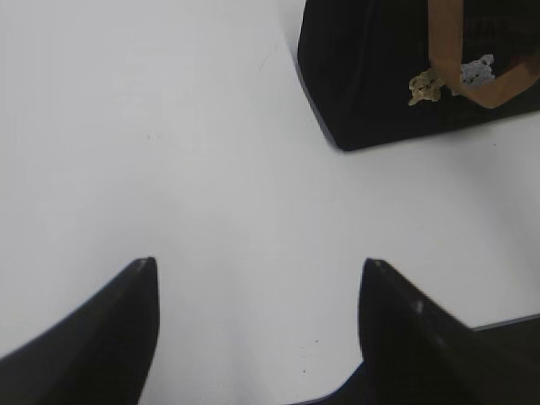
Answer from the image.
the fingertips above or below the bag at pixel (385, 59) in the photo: Below
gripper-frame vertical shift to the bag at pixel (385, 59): Up 3.5 centimeters
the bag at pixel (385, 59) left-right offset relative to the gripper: Right 9.8 centimeters
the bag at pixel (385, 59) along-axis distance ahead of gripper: 24.8 centimeters
